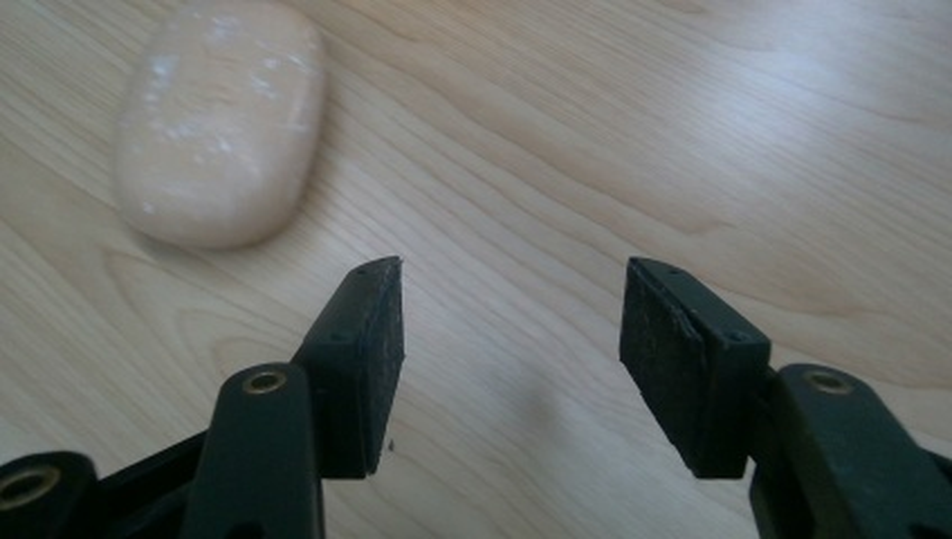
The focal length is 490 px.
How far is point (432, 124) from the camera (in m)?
0.174
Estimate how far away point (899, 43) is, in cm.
20.8
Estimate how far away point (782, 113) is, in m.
0.188
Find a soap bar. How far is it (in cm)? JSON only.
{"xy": [218, 120], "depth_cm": 13.7}
